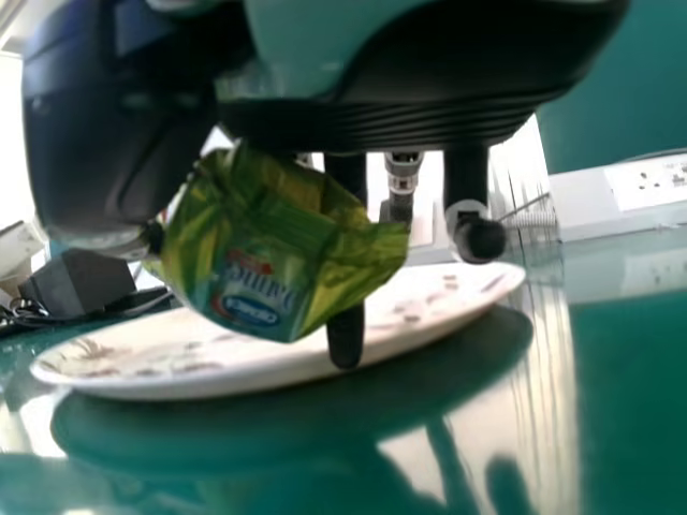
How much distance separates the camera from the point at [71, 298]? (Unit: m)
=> Close to 0.581 m.
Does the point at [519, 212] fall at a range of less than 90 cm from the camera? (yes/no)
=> yes
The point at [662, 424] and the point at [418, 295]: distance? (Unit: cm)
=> Looks like 20.9 cm.
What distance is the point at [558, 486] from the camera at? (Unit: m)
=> The point at [558, 486] sits about 0.087 m away.
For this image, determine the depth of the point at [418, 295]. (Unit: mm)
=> Roughly 298 mm from the viewpoint.
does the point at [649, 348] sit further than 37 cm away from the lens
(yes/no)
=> no
